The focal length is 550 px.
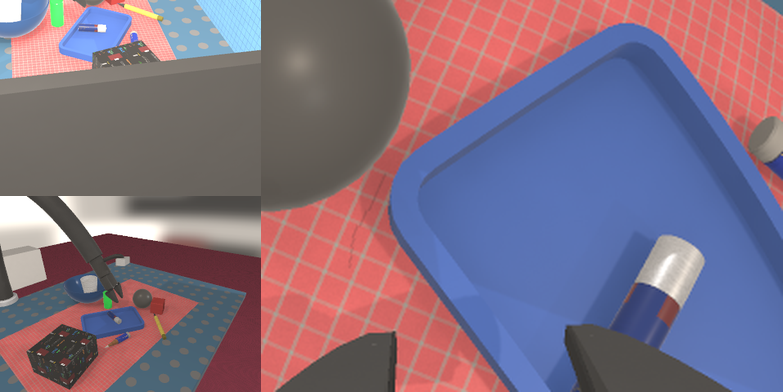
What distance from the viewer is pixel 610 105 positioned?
0.20 meters

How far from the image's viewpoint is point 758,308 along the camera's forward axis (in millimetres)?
199

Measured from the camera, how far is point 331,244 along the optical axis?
0.16 m

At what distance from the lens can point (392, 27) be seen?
0.12m

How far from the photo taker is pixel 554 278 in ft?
0.58

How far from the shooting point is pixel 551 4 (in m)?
0.20

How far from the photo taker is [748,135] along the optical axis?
21.9 centimetres
